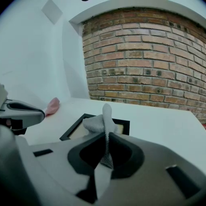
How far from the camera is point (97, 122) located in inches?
4.93

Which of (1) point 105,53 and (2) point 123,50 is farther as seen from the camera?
(1) point 105,53

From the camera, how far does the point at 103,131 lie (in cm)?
11.6

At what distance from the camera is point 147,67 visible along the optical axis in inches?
12.19

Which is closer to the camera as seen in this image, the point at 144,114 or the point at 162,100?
the point at 144,114

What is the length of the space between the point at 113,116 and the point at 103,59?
439 millimetres

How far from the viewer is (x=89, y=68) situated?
0.49 metres

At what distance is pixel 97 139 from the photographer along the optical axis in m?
0.08

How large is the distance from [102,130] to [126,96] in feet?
1.33

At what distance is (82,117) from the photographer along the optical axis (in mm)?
191

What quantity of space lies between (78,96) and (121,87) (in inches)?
14.37

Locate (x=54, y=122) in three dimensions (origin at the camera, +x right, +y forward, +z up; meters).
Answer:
(-0.189, 0.196, -0.076)

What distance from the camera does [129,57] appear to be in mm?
334

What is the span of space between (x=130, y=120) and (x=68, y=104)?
1.062ft

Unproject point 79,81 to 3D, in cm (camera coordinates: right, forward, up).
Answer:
(-20.2, 49.8, 19.0)

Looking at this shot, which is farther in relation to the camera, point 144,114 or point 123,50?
point 123,50

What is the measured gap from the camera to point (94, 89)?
21.96 inches

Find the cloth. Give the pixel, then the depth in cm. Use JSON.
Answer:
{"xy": [103, 119], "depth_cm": 12.2}
